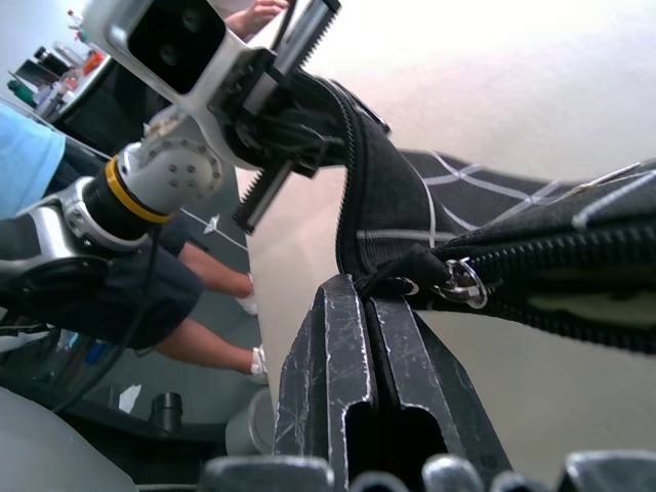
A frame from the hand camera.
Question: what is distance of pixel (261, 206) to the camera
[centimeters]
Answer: Roughly 19.1 centimeters

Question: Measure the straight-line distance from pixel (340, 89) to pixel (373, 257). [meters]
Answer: Roughly 0.066 meters

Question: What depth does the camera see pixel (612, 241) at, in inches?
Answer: Roughly 2.8 inches

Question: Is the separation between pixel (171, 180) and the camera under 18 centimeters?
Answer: No

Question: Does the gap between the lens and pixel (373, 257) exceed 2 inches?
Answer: Yes

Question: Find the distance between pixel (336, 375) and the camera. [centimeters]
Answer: Roughly 6.0 centimeters

